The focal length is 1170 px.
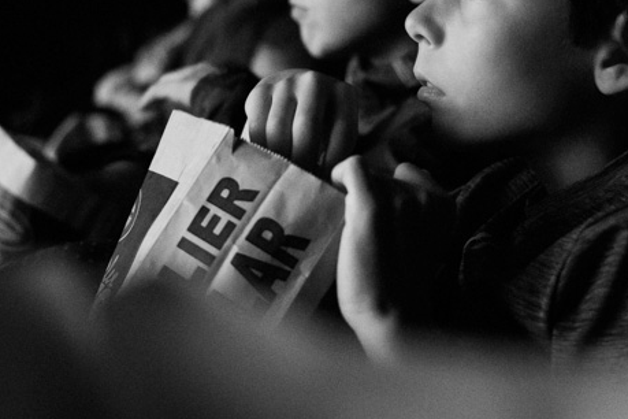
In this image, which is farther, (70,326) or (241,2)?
(241,2)

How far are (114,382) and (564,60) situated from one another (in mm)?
485

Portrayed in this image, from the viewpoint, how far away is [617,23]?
2.37ft

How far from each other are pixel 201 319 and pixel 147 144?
759 mm

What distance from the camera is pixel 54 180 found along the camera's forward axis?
33.7 inches

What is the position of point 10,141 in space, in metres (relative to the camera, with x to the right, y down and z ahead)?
(-0.22, -0.05, 0.86)

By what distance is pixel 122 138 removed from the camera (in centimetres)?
117

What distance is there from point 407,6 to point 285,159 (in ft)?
1.74

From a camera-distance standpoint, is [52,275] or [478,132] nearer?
[52,275]

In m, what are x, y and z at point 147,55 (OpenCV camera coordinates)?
(-0.25, -0.23, 1.76)

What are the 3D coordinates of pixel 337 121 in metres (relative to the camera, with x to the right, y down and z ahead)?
(0.01, -0.05, 0.70)

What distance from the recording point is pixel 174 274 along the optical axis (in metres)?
0.59

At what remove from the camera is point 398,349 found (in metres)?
0.54

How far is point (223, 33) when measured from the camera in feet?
4.56

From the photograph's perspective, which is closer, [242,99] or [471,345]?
[471,345]

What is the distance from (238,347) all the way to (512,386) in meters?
0.07

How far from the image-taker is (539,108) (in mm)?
730

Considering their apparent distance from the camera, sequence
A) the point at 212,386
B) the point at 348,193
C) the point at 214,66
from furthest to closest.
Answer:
the point at 214,66, the point at 348,193, the point at 212,386

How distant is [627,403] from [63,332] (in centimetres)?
15

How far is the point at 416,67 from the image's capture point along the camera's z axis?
752mm

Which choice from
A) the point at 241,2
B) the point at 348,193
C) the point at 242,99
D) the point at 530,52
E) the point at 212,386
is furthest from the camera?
the point at 241,2

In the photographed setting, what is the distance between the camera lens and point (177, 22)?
6.58 ft

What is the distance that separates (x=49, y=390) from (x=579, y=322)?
355 millimetres
